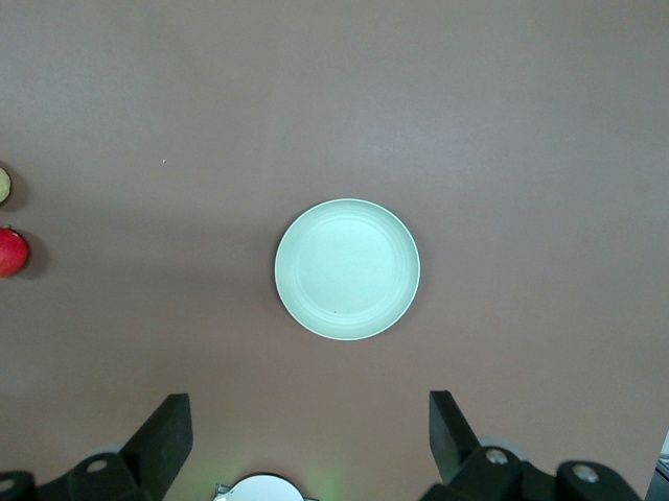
Input: Quick check: width of the plate @ (x=347, y=266) in millimeters? Reply in plain English.
Output: Close to 225 mm.
Input: In three-dimensional space, how far apart are the plate @ (x=347, y=266) and the red pomegranate @ (x=13, y=245) in millimeters? Reply in plain English.
Output: ~511 mm
